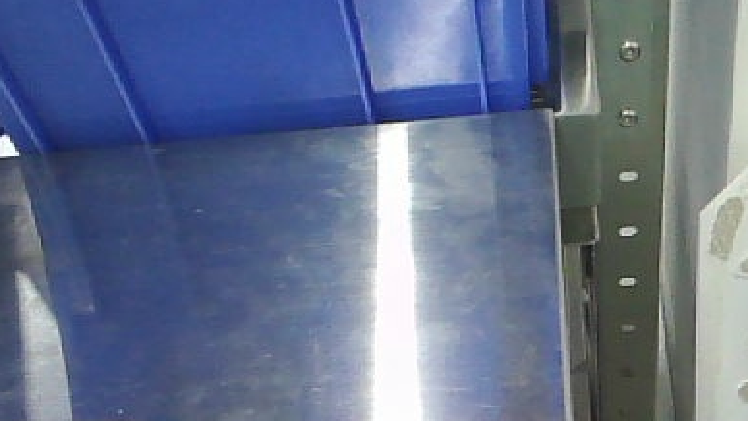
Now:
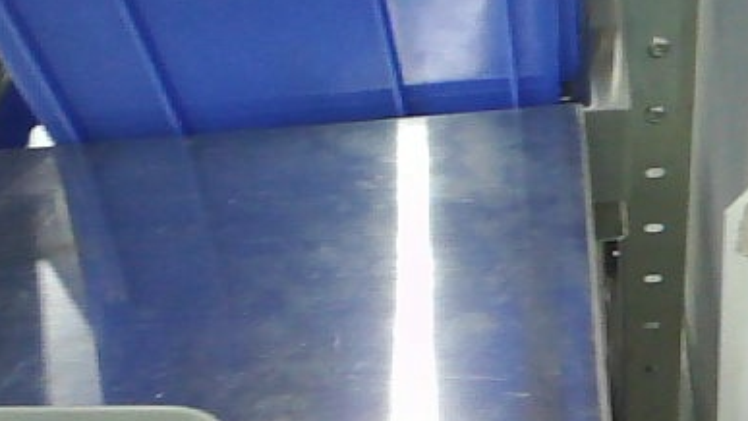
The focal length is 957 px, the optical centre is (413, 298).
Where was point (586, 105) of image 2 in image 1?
[556, 110]
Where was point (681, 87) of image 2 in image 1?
[653, 91]
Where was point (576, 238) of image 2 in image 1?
[545, 245]
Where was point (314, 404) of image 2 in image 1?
[279, 418]
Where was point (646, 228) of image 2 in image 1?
[621, 232]
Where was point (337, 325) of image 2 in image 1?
[304, 337]
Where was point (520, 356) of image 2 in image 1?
[488, 367]
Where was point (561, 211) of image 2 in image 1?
[530, 219]
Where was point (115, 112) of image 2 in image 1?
[81, 121]
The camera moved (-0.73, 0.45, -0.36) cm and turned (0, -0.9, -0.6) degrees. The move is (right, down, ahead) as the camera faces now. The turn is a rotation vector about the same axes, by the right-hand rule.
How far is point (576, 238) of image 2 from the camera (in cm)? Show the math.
Same point in image 1: (545, 245)
Lens distortion: small
With the camera's turn undone = (545, 245) rotated by (0, 0.9, 0.6) degrees = (561, 246)
Disparity in x = 561 - 576 = -15 px
Pixels from centre = 561 - 413 = 148 px
Depth = (focal length * move right - pixels from centre * move ahead) / disparity = (957 * (-0.73) - 148 * (-0.36)) / (-15) = (-698.61 - (-53.28)) / (-15) = -645.33 / (-15) = 43.0 cm
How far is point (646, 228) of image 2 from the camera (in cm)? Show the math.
Same point in image 1: (621, 232)
Lens distortion: small
With the camera's turn undone = (621, 232) rotated by (0, 0.9, 0.6) degrees = (637, 234)
Disparity in x = 637 - 646 = -9 px, too small to triangulate
Depth ≈ 71.5 cm
